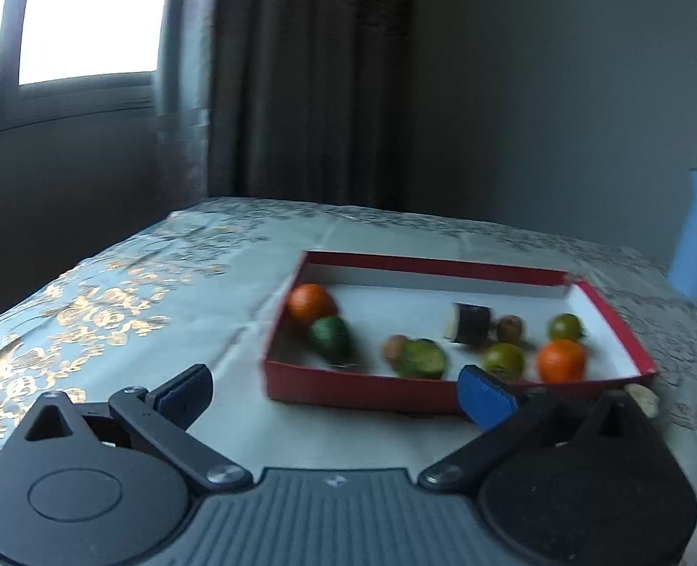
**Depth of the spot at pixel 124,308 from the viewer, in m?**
I'd estimate 0.322 meters.

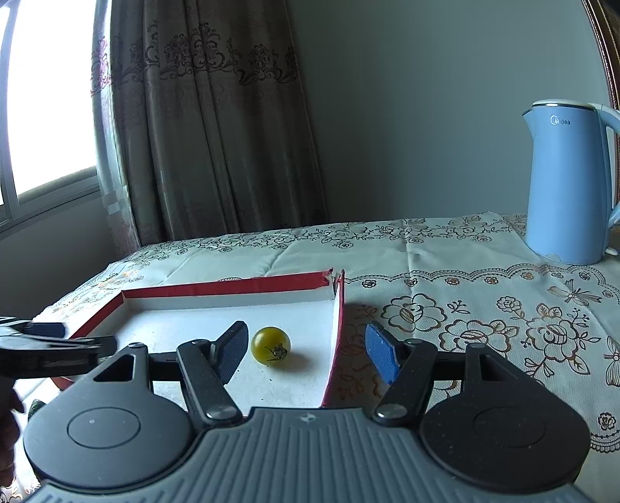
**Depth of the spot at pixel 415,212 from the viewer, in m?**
I'd estimate 1.089 meters.

